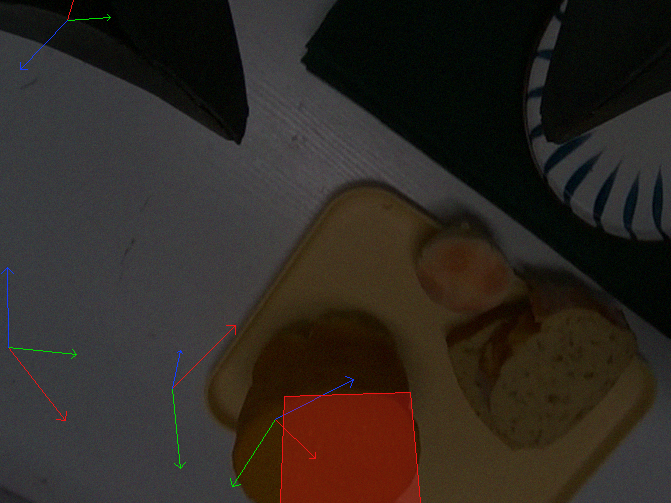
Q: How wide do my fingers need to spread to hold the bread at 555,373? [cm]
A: I'd put it at 8.8 cm.
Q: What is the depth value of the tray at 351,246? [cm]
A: Estimated at 39.0 cm.
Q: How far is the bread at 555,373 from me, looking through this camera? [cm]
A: About 37.6 cm from the camera.
